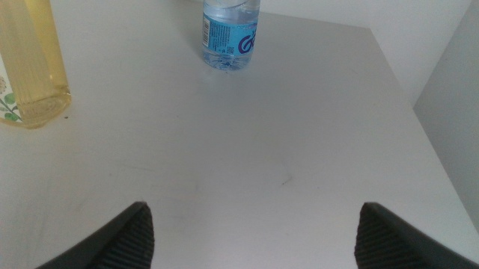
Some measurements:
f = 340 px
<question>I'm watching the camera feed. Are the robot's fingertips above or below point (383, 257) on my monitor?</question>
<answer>above</answer>
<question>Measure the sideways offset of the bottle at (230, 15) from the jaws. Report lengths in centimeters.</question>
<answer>1.7 left</answer>
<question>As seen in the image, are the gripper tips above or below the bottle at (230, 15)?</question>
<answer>below</answer>
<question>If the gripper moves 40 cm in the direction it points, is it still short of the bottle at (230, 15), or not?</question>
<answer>no</answer>
